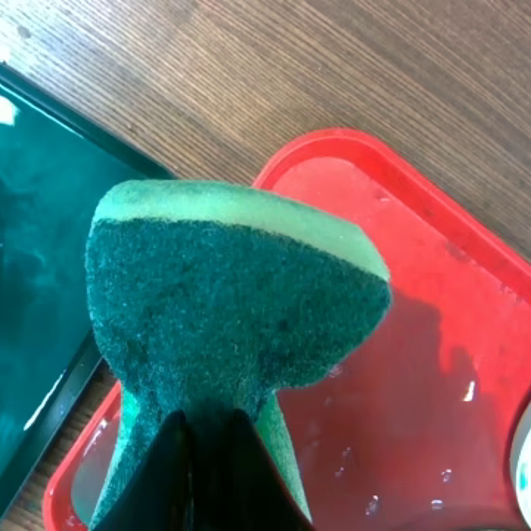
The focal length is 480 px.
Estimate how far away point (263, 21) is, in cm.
25.2
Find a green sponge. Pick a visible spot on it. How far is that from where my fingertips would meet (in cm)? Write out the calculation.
Where the fingertips would meet: at (205, 436), depth ≈ 9.5 cm
Green sponge: at (241, 280), depth ≈ 9.4 cm
Ahead = object depth - fingertip depth = 9.4 - 9.5 = -0.1 cm
Right of the fingertips ≈ 0.7 cm
Down from the fingertips ≈ -3.1 cm
Total distance = √(ahead² + right² + down²) = √((-0.1)² + 0.7² + (-3.1)²) = 3.2 cm
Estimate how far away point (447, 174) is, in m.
0.284
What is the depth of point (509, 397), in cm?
32.0
